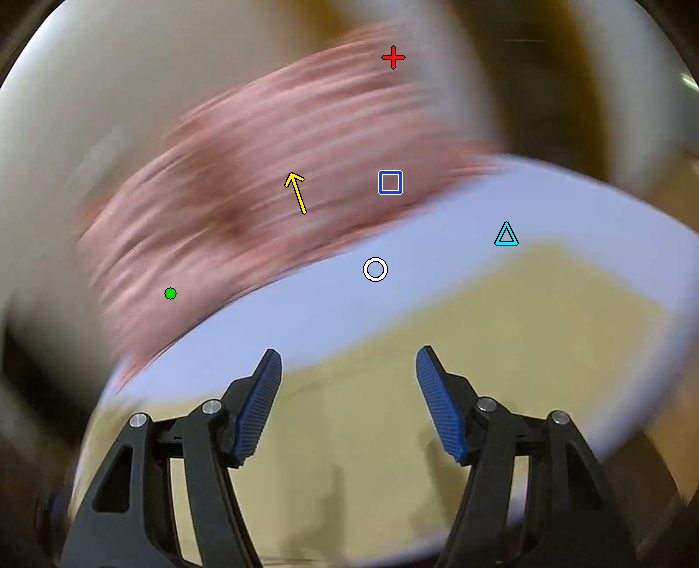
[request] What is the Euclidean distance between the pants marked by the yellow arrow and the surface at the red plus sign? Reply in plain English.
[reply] That's roughly 27.0 cm.
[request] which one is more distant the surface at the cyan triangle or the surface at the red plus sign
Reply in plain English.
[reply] The surface at the red plus sign is more distant.
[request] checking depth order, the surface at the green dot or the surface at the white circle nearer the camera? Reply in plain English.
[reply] The surface at the white circle is the nearer one.
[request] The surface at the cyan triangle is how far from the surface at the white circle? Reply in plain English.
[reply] approx 15.9 cm
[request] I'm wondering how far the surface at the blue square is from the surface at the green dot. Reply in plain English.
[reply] About 43.1 cm, straight-line.
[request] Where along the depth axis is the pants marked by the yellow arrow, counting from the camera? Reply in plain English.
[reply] That's 36.2 cm.
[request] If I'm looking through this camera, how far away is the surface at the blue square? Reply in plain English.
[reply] Somewhere near 35.9 cm.
